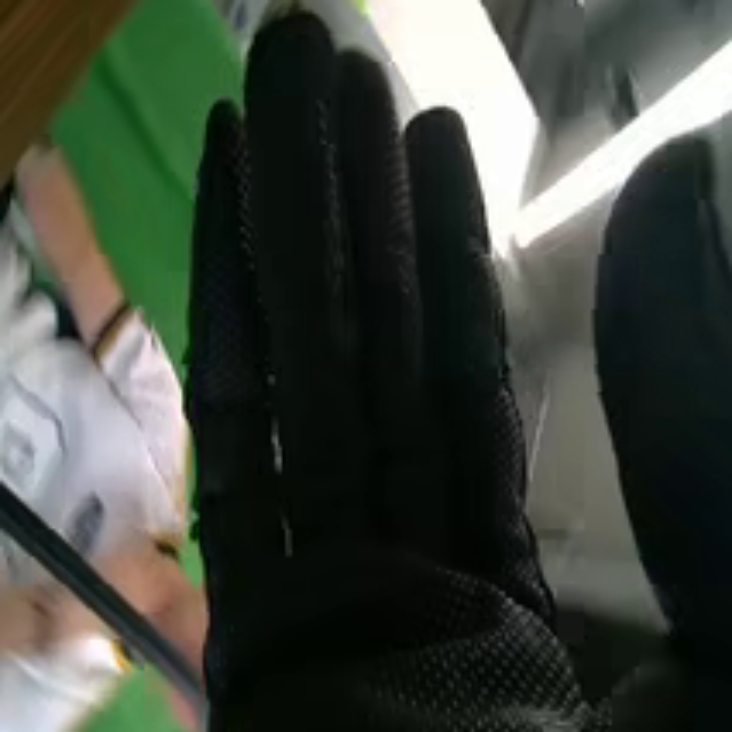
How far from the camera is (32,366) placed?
2.145 feet

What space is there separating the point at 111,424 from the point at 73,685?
0.271 meters

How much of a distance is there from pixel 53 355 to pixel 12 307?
0.227 ft

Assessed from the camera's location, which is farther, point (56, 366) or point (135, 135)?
point (135, 135)

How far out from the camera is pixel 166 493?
73.3 centimetres

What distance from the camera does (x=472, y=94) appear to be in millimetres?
2196

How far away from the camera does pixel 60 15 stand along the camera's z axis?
38.4 centimetres

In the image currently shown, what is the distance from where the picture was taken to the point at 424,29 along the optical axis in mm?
2150

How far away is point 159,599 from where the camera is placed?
65.1cm

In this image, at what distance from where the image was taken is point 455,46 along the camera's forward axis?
2.134 metres

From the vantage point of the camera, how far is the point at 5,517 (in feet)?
1.098

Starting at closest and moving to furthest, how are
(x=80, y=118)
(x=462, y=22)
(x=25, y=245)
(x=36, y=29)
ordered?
(x=36, y=29), (x=25, y=245), (x=80, y=118), (x=462, y=22)

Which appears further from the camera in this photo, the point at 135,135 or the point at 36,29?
the point at 135,135

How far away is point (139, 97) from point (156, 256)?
0.213 meters

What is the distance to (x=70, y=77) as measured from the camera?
399 millimetres

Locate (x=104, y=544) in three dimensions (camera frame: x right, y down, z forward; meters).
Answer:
(-0.463, 0.178, 0.685)

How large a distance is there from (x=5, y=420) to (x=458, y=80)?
2.148 m

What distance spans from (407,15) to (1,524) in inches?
87.80

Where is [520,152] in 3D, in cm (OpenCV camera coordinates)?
(90.4, -70.1, 225.3)

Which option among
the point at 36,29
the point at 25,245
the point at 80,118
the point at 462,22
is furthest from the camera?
the point at 462,22

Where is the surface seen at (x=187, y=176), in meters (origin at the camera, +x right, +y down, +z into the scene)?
(-0.462, -0.275, 1.000)

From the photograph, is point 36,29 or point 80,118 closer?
point 36,29

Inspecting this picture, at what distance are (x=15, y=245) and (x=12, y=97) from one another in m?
0.374
